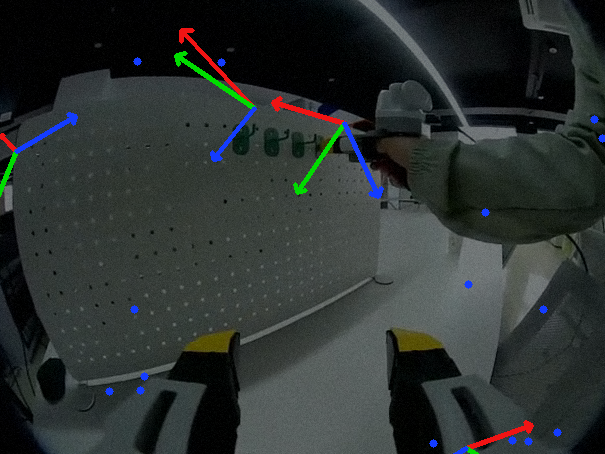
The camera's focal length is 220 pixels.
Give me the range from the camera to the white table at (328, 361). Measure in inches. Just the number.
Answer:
11.1
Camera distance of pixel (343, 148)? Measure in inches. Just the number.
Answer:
12.1
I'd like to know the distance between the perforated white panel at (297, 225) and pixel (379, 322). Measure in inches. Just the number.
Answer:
9.2
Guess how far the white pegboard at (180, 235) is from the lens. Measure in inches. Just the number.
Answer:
9.8
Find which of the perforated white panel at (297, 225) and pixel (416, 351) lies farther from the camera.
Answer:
perforated white panel at (297, 225)
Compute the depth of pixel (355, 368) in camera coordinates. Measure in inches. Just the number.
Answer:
10.3
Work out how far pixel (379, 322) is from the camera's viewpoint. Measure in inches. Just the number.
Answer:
14.6
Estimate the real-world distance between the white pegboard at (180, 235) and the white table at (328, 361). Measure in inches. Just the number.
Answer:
10.6
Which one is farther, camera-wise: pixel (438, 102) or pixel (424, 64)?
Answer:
pixel (438, 102)
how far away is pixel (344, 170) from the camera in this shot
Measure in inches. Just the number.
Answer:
17.0
